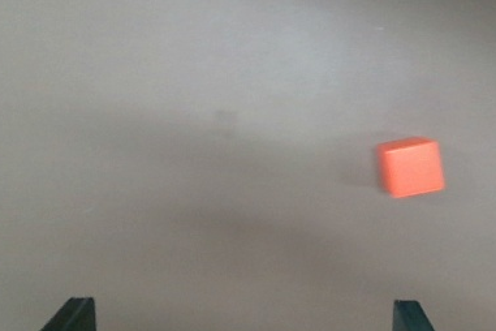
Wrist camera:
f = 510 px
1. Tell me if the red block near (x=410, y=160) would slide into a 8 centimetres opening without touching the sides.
yes
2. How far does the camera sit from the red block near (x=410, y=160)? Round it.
The red block near (x=410, y=160) has a depth from the camera of 50 centimetres.
